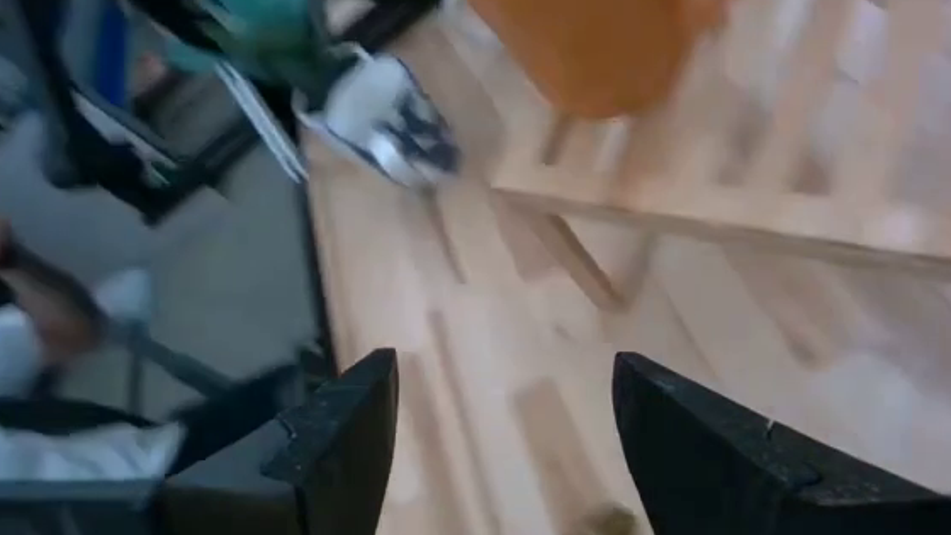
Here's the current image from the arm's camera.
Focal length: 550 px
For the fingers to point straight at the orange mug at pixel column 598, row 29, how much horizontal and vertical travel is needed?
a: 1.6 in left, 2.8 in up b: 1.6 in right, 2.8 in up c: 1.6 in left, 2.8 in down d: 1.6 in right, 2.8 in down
b
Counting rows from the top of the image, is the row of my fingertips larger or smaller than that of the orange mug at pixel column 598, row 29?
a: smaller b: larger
b
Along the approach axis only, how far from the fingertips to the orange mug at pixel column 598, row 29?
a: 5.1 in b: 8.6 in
a
